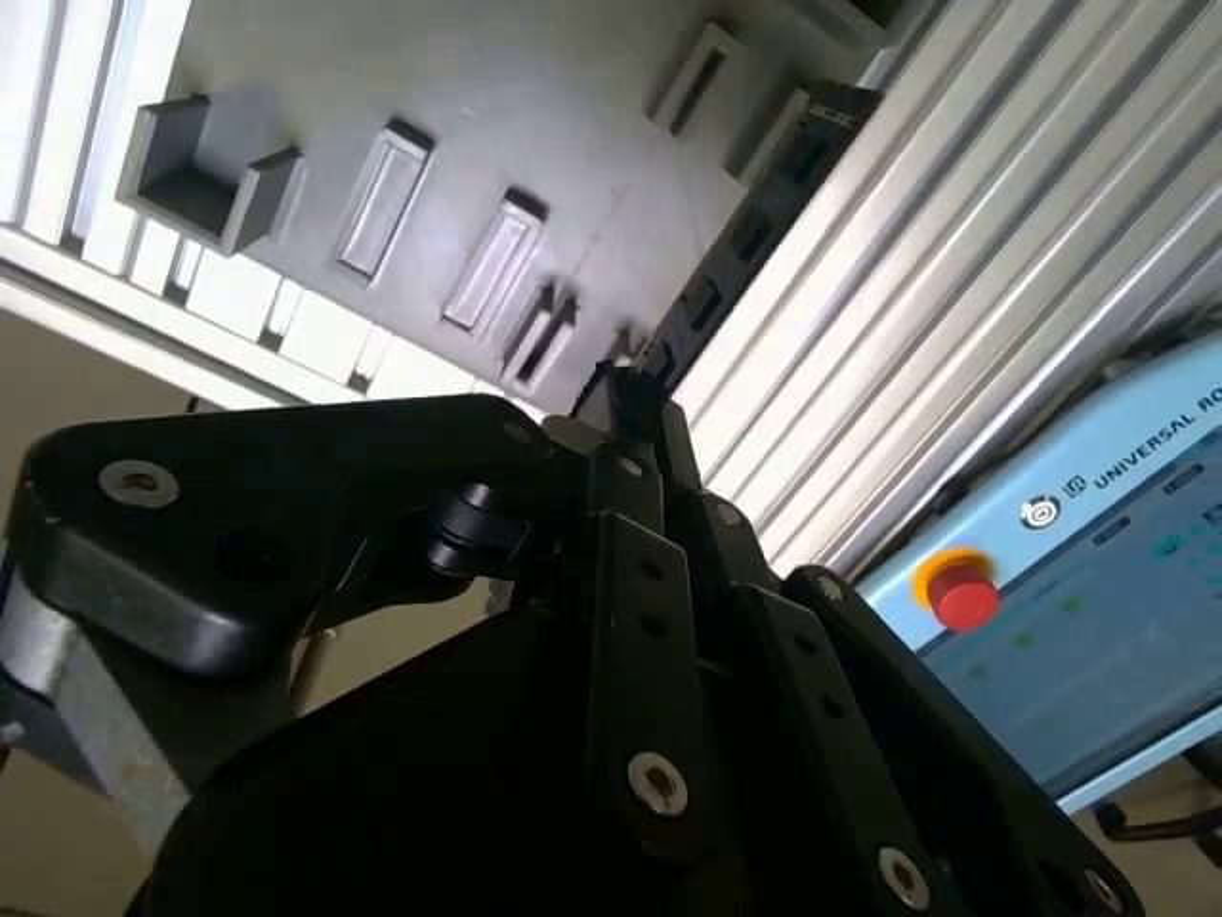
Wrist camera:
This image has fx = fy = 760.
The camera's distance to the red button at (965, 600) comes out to 33 centimetres.
